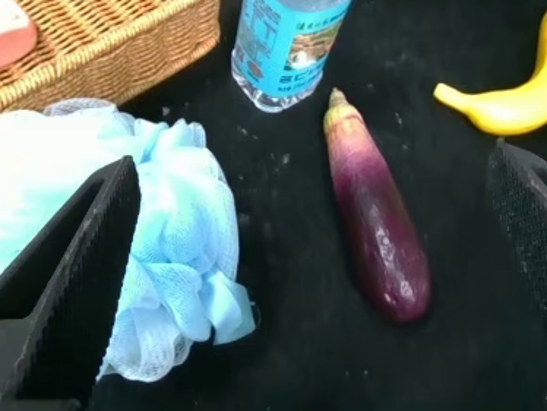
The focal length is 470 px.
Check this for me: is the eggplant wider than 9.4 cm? No.
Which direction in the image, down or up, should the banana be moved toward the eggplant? Down.
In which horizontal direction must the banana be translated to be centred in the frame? Left.
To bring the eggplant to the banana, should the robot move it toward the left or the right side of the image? Right.
